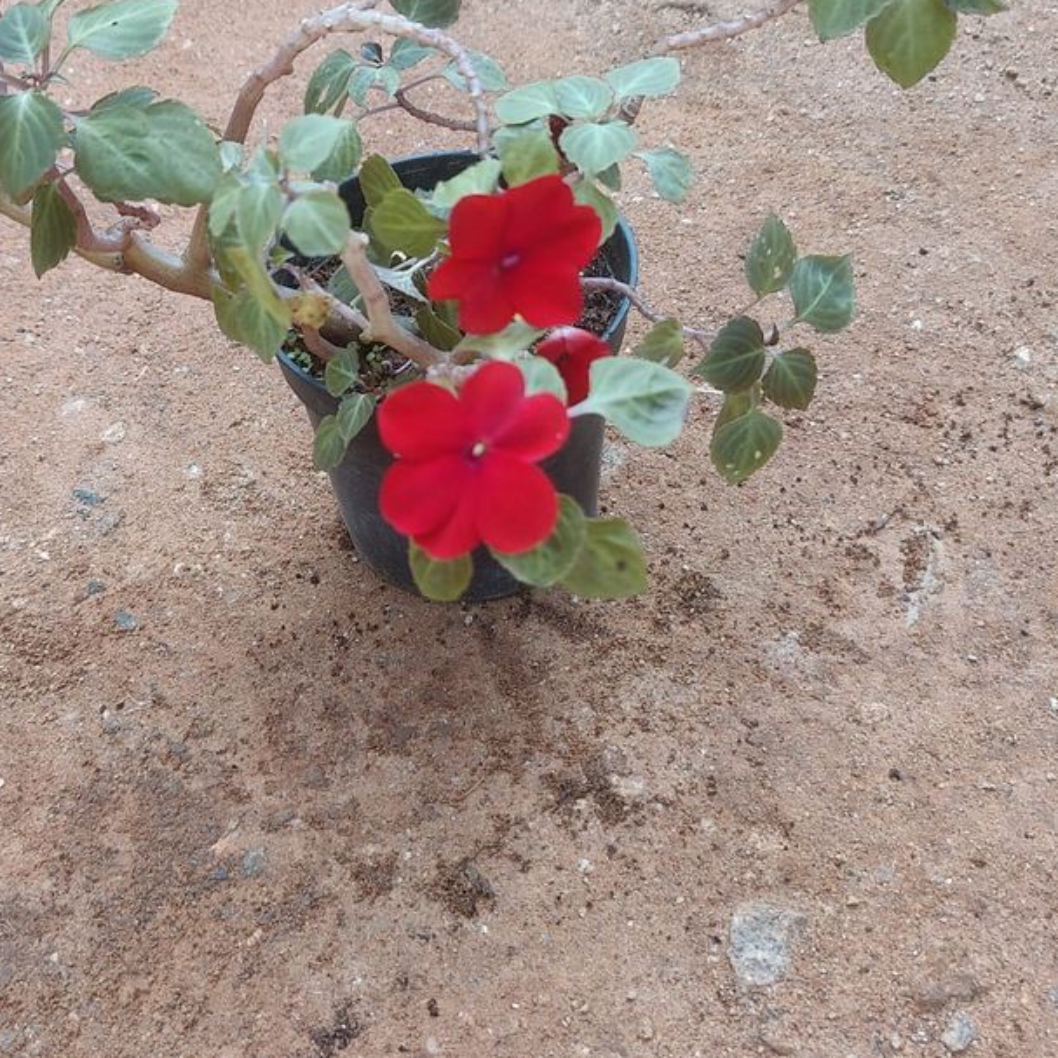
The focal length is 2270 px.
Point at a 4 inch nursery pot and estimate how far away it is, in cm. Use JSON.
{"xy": [379, 457], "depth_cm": 74.5}
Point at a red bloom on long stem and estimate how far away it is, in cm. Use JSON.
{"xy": [471, 462], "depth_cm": 54.8}
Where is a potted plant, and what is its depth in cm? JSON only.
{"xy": [443, 236], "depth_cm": 64.4}
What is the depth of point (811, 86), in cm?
102.4
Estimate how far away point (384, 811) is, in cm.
75.5
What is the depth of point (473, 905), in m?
0.732
